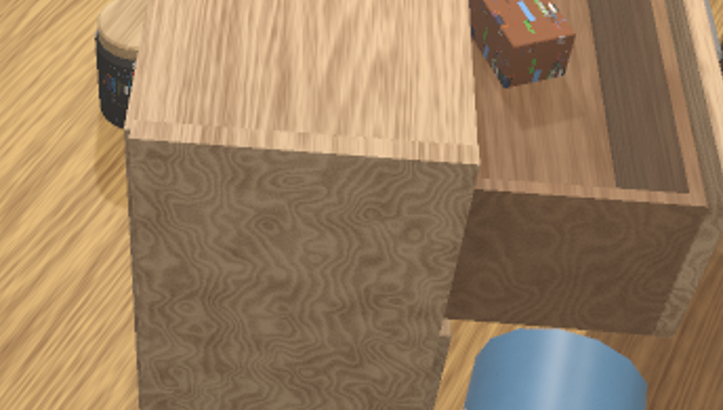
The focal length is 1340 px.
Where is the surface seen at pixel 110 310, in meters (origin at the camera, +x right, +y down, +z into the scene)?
(-0.188, 0.079, 0.997)

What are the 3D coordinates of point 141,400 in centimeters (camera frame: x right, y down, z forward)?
(-14.2, 12.6, 86.2)

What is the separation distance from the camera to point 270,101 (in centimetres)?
68.5

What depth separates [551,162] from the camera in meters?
0.893

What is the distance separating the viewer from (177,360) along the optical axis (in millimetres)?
814

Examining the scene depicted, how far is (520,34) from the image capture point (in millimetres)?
909

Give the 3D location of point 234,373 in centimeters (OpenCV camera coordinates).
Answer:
(-7.8, 10.3, 82.2)

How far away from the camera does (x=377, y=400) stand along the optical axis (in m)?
0.841

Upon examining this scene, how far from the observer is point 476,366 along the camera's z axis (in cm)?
58.9

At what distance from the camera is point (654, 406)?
199.9 cm

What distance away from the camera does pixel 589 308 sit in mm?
797

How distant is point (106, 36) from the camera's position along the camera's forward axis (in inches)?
40.92
